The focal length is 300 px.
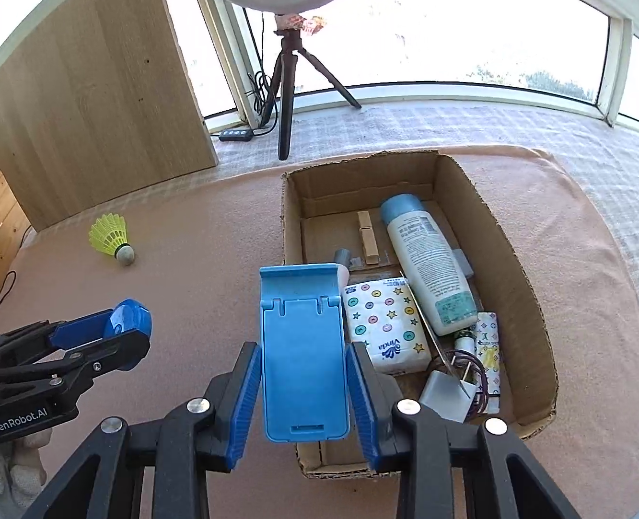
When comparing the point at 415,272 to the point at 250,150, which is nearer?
the point at 415,272

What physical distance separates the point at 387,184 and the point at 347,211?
0.052 metres

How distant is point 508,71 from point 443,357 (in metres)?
0.639

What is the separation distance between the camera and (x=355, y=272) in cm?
27.0

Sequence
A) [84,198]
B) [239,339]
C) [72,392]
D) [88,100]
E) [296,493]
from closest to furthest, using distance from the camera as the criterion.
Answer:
[72,392], [296,493], [239,339], [88,100], [84,198]

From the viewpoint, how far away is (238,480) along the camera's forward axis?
0.177m

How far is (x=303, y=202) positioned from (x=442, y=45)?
18.12 inches

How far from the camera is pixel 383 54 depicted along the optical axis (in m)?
0.456

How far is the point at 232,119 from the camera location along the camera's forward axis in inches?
20.12

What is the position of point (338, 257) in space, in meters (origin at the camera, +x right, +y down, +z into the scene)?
(0.017, -0.002, 0.263)

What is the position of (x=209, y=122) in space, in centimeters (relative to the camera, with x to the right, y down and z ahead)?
(-21.7, -27.9, 52.1)

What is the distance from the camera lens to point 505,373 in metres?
0.189

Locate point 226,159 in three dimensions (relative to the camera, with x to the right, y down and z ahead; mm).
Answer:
(-150, -166, 449)

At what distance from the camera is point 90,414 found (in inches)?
8.51

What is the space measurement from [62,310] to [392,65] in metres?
0.713

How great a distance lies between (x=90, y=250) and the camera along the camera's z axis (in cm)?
38.2

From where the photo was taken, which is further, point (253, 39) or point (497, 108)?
point (497, 108)

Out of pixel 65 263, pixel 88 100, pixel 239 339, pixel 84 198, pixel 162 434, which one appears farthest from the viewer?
pixel 84 198

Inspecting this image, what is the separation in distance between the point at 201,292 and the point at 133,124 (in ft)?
1.053

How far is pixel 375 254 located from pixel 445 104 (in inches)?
15.95

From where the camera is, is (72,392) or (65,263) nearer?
(72,392)

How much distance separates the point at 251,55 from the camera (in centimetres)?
40.5

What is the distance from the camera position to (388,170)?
11.31 inches
